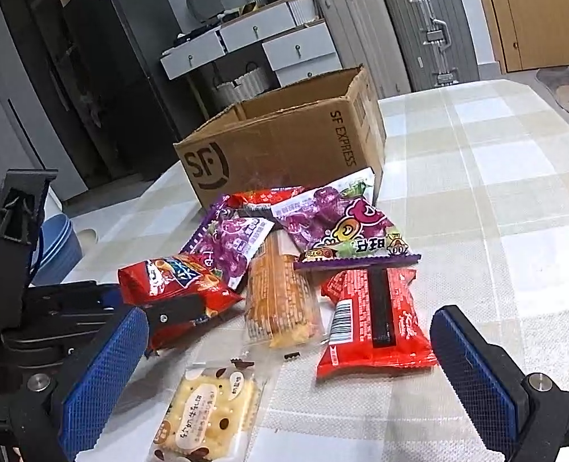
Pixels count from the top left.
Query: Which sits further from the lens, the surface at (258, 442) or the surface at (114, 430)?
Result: The surface at (114, 430)
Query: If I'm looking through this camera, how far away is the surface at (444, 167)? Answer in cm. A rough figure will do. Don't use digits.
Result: Thirty-five centimetres
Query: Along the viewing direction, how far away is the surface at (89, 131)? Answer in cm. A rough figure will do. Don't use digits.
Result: Two hundred fifty-three centimetres
